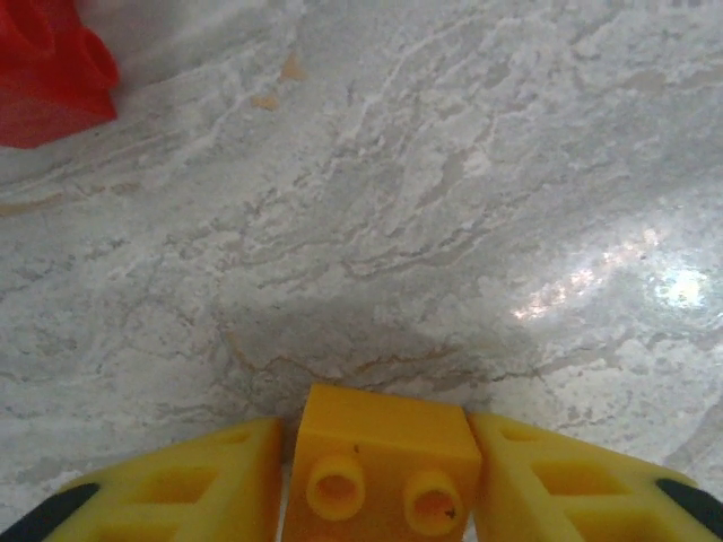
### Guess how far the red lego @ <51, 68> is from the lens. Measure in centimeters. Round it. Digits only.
6

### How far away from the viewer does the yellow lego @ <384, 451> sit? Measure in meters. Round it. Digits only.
0.07

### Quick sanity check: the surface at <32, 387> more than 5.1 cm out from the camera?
Yes.

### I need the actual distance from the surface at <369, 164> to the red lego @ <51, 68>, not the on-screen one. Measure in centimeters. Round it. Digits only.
5

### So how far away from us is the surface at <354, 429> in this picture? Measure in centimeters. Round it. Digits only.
7

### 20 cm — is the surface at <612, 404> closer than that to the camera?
Yes.

